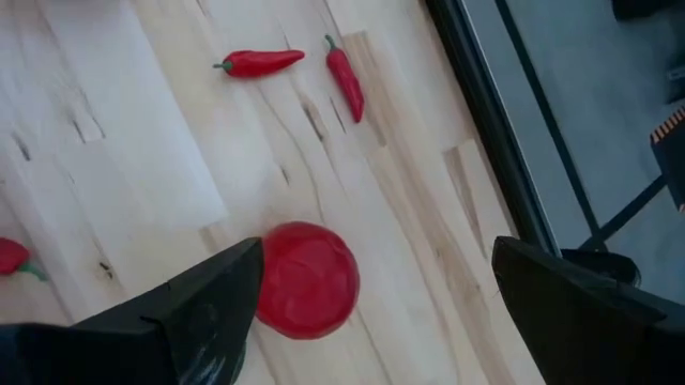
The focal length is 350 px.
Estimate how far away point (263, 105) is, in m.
0.238
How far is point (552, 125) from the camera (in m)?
1.671
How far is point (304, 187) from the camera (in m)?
0.244
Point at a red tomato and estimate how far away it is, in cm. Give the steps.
Pixel: (310, 285)
Opposite edges: (304, 338), (314, 225)
Apparent span = sqrt((314 - 304)^2 + (338 - 225)^2) = 113 px
Real span ≈ 6.1 cm
Depth = focal length * real span / apparent span = 350 * 6.1 / 113 = 18.9 cm
